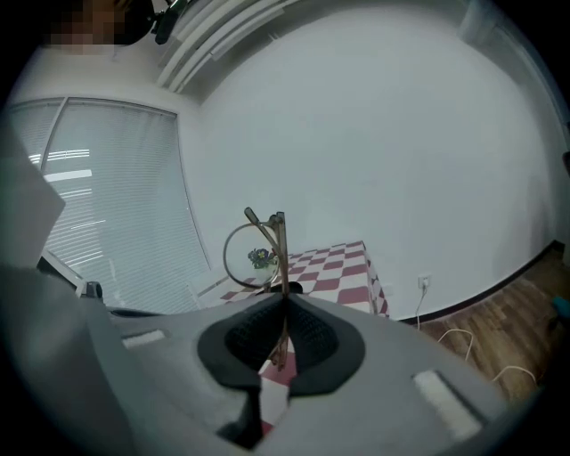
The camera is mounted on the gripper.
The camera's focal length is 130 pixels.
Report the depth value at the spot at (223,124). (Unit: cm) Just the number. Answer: 91.4
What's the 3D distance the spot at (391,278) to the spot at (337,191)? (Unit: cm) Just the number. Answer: 60.8
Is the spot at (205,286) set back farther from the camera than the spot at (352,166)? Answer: yes
